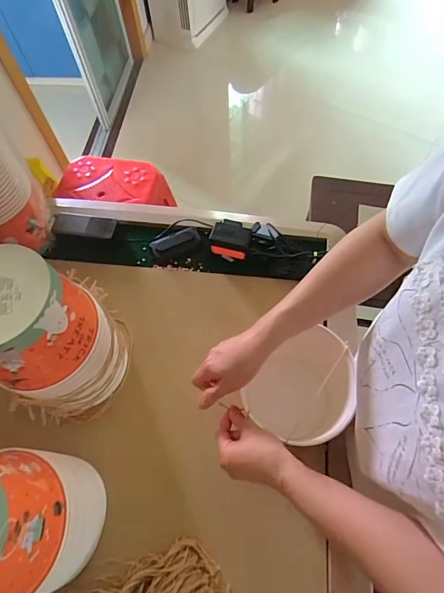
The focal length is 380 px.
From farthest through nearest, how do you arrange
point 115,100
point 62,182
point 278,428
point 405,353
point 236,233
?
point 115,100 > point 62,182 > point 236,233 > point 278,428 > point 405,353

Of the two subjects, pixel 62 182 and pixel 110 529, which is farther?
pixel 62 182

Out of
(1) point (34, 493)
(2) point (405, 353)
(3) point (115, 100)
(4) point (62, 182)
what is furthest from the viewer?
(3) point (115, 100)

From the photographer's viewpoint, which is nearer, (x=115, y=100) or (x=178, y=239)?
(x=178, y=239)

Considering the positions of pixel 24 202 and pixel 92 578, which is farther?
pixel 24 202

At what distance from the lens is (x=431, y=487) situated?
11.81 inches

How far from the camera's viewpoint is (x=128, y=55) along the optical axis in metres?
2.239

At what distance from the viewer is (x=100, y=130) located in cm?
216.8

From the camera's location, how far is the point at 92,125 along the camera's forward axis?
214.0 centimetres

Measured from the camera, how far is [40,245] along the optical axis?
29.85 inches

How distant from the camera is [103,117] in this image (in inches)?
84.11

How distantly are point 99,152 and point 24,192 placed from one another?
1.714 m

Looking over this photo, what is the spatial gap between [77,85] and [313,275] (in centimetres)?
224.0

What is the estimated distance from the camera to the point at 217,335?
2.450 feet

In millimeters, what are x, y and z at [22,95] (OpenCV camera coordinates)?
(-681, -684, 1230)

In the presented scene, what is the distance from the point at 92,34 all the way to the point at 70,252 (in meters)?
1.746

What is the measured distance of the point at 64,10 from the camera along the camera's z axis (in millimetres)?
1735

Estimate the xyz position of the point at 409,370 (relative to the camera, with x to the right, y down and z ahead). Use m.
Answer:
(0.171, 0.067, 0.352)

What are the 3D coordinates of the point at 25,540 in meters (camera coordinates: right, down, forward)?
(-0.188, 0.231, 0.376)

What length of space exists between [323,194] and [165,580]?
1.131 metres

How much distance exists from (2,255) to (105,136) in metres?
1.980

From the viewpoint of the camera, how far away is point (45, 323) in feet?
1.402

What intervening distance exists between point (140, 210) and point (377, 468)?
0.649 meters
